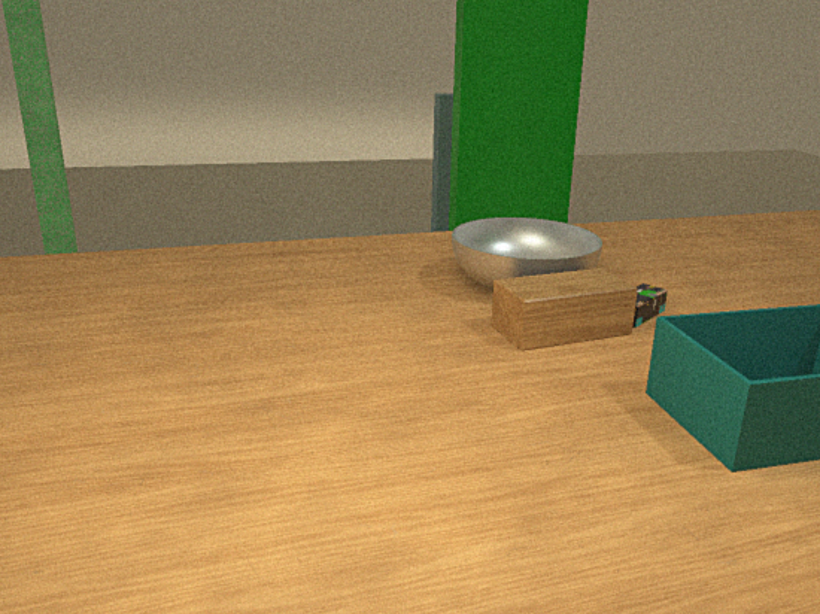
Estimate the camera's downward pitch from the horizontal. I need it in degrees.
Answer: 21 degrees
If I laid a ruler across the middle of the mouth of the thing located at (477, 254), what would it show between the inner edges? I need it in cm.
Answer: 14.3 cm
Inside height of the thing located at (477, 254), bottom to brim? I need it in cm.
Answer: 4.8 cm
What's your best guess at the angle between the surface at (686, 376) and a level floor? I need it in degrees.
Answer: 90 degrees
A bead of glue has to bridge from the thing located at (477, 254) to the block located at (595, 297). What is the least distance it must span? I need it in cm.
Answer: 1.5 cm
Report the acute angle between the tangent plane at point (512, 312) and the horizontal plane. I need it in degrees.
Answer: 90 degrees
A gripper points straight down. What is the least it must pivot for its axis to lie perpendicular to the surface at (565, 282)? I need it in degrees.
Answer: 0 degrees
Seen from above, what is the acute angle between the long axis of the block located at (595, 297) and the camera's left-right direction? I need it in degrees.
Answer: 21 degrees
